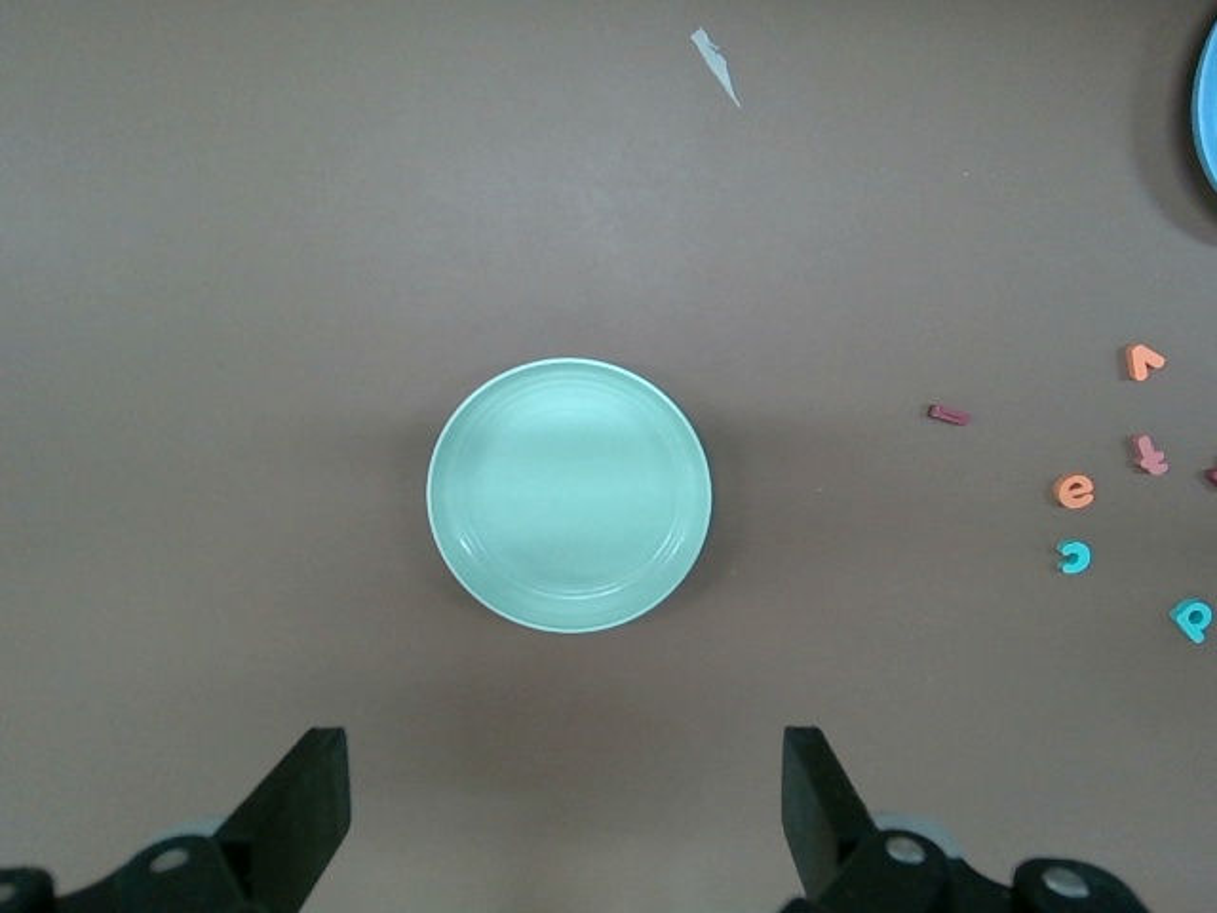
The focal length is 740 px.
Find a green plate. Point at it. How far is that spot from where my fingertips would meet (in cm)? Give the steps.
Where the fingertips would meet: at (568, 743), depth ≈ 16.4 cm
Green plate: at (567, 480), depth ≈ 52.6 cm
Forward = object depth - fingertip depth = 52.6 - 16.4 = 36.2 cm
Right of the fingertips ≈ -2.3 cm
Down from the fingertips ≈ -5.1 cm
Total distance = √(forward² + right² + down²) = √(36.2² + (-2.3)² + (-5.1)²) = 36.6 cm
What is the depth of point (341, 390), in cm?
51.7
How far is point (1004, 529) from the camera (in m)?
0.546
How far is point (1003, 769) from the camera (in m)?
0.589
